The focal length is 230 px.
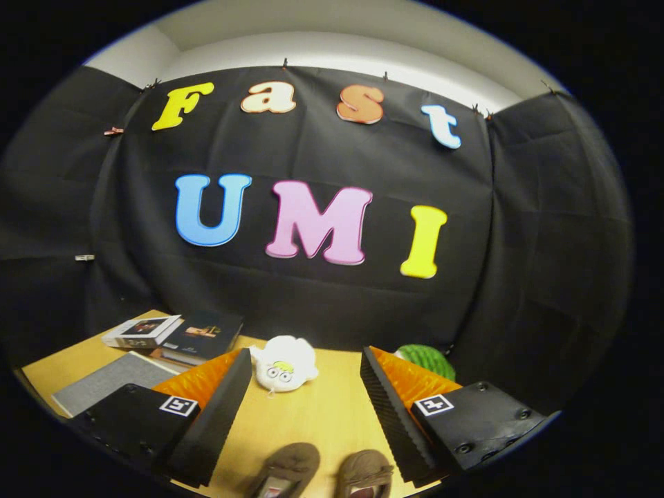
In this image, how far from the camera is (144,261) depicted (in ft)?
2.334

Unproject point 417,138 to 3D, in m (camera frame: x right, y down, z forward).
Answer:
(0.383, -0.553, 0.835)

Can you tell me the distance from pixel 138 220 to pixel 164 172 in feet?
0.855

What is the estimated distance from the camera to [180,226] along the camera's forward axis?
0.744m

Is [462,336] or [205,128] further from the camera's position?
[462,336]

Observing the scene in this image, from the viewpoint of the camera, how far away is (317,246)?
81.8cm

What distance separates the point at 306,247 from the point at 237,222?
0.275 metres

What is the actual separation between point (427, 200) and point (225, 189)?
0.792m

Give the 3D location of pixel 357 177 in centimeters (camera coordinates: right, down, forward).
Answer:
(9.9, -31.0, 81.7)

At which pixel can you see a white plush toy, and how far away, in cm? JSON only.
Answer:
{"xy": [283, 364], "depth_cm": 46.1}

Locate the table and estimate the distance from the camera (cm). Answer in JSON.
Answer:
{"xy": [306, 421], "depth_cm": 35.0}

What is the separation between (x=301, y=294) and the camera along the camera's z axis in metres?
0.823

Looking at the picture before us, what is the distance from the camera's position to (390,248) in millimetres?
853

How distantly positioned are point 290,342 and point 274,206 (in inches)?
20.87

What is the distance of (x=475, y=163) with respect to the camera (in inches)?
34.72

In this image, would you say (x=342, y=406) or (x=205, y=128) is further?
(x=205, y=128)

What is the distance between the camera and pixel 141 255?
27.82 inches

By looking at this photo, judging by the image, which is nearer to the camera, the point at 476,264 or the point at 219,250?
the point at 219,250

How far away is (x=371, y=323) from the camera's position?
86.8 centimetres
